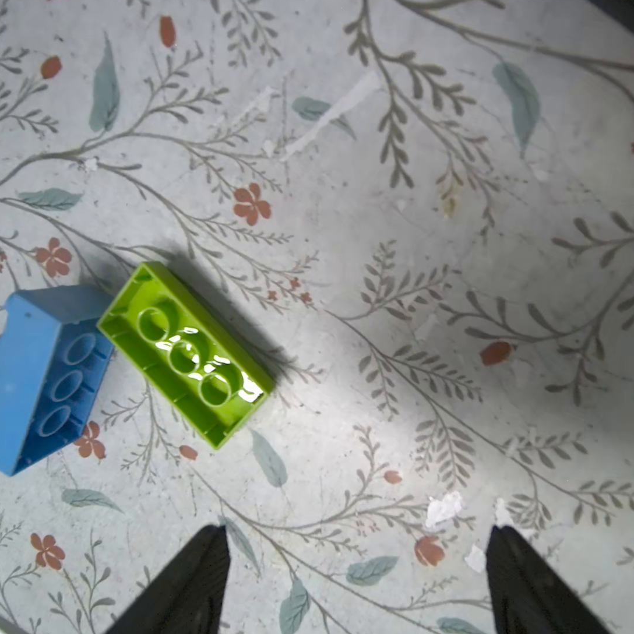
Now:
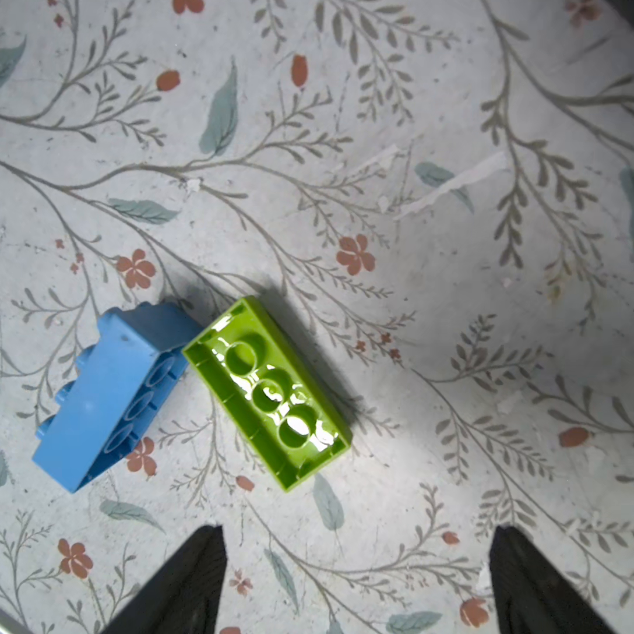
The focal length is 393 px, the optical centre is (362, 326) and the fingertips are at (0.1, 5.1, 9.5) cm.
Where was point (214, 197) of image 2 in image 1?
[112, 172]
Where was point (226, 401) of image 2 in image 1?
[146, 369]
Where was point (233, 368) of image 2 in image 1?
[149, 335]
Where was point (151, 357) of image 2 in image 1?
[55, 330]
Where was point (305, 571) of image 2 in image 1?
[259, 533]
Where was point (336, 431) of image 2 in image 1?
[259, 384]
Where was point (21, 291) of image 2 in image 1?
out of view
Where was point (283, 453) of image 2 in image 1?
[212, 413]
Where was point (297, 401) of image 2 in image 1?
[222, 361]
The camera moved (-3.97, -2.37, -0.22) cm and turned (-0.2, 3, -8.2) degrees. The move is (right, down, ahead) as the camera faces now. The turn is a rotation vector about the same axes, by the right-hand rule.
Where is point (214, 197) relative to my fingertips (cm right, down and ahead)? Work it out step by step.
Same point in image 1: (112, 172)
Lens distortion: small
Corrected for the turn = (112, 172) rotated by (0.2, -3, 8.2) degrees = (108, 128)
Disparity in x = 108 - 214 = -106 px
Pixels from centre = 108 - 362 = -254 px
Depth = (focal length · move right - pixels from centre · move ahead) / disparity = (393 · (-3.97) - (-254) · (-0.22)) / (-106) = (-1560.21 - 55.88) / (-106) = -1616.09 / (-106) = 15.2 cm
Right of the camera ≈ -5.7 cm
Down from the camera ≈ -4.7 cm
From the fingertips = (right, down, depth) - fingertips = (-5.7, -4.7, 15.2) - (0.1, 5.1, 9.5) = (-5.8, -9.8, 5.7) cm
Is that point where the fingertips would close? no
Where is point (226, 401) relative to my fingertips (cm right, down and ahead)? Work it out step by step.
Same point in image 1: (146, 369)
Lens distortion: small
Corrected for the turn = (146, 369) rotated by (0.2, -3, 8.2) degrees = (114, 335)
Disparity in x = 114 - 226 = -112 px
Pixels from centre = 114 - 362 = -248 px
Depth = (focal length · move right - pixels from centre · move ahead) / disparity = (393 · (-3.97) - (-248) · (-0.22)) / (-112) = (-1560.21 - 54.56) / (-112) = -1614.77 / (-112) = 14.4 cm
Right of the camera = (x - centre x) · depth / focal length = (226 - 362) · 14.4 / 393 = -5.0 cm
Down from the camera = (y - centre y) · depth / focal length = (401 - 326) · 14.4 / 393 = 2.7 cm
From the fingertips = (right, down, depth) - fingertips = (-5.0, 2.7, 14.4) - (0.1, 5.1, 9.5) = (-5.1, -2.4, 4.9) cm
Is that point where the fingertips would close? no
